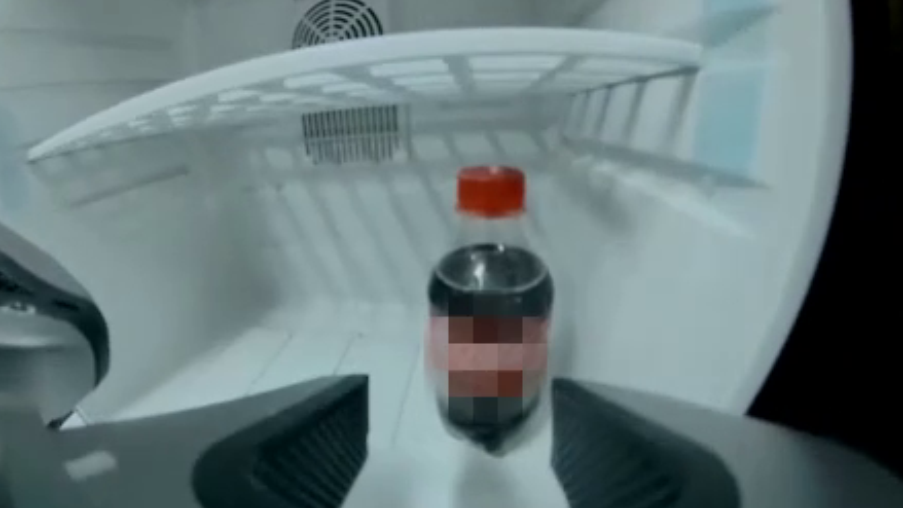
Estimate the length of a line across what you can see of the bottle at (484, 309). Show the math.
Real span ≈ 5.2 cm
Endpoints: (430, 307), (549, 312)
Span in pixels = √((549 - 430)² + (312 - 307)²) = 119 px
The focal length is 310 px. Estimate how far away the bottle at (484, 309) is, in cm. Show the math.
Distance from the camera = focal length × real span / span in pixels = 310 × 5.2 / 119 = 13.5 cm
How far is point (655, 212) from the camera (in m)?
0.098
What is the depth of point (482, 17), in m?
0.205
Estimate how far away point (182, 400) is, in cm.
18.6
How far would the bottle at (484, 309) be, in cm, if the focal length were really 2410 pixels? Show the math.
Distance from the camera = focal length × real span / span in pixels = 2410 × 5.2 / 119 = 105.3 cm
